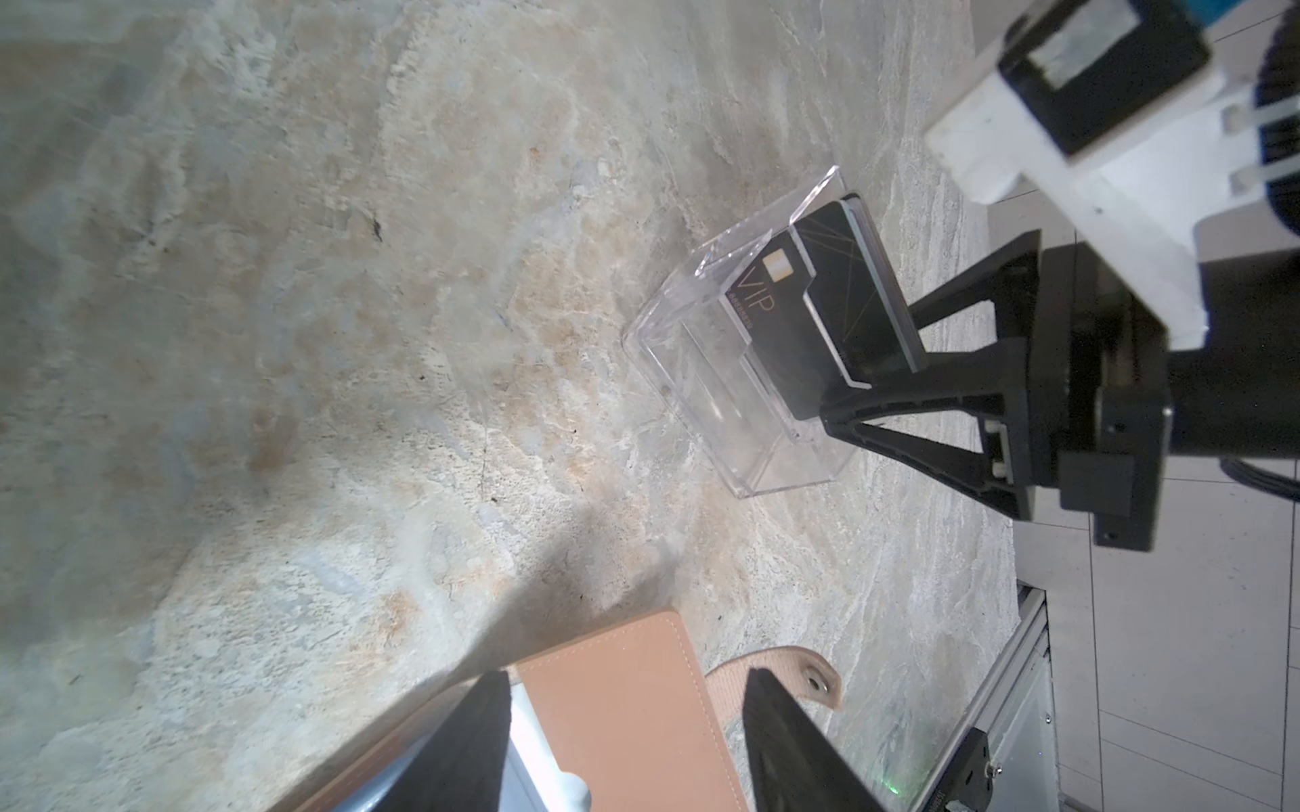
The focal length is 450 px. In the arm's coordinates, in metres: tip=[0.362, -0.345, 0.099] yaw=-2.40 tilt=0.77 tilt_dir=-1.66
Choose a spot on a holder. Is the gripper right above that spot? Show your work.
Holder: pixel (604, 739)
Going straight down, the gripper lands at: (497, 584)
Gap right in the image ≈ 0.035 m
Gap up in the image ≈ -0.055 m
Image right, in the arm's axes = (cos(yaw), sin(yaw)) = (cos(-2.40), sin(-2.40)) = (-0.737, -0.675)
Image up, in the arm's axes = (-sin(yaw), cos(yaw)) = (0.675, -0.737)
Move = gap right × image right + gap up × image up = 0.035 × (-0.737, -0.675) + (-0.055) × (0.675, -0.737) = (-0.063, 0.017) m
Goal = tip + move = (0.362, -0.345) + (-0.063, 0.017) = (0.299, -0.328) m
Distance to move = √((-0.063)² + 0.017²) = 0.065 m
Lined up (within 0.02 m)? 0.065 ≥ 0.02, so no
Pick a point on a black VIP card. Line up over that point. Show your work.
Black VIP card: pixel (795, 308)
Going straight down, the gripper lands at: (497, 584)
Gap right in the image ≈ 0.103 m
Gap up in the image ≈ 0.096 m
Image right, in the arm's axes = (cos(yaw), sin(yaw)) = (cos(-2.40), sin(-2.40)) = (-0.737, -0.675)
Image up, in the arm's axes = (-sin(yaw), cos(yaw)) = (0.675, -0.737)
Move = gap right × image right + gap up × image up = 0.103 × (-0.737, -0.675) + 0.096 × (0.675, -0.737) = (-0.011, -0.140) m
Goal = tip + move = (0.362, -0.345) + (-0.011, -0.140) = (0.351, -0.485) m
Distance to move = √((-0.011)² + (-0.140)²) = 0.140 m
Lined up before the move (within 0.02 m)? 0.140 ≥ 0.02, so no
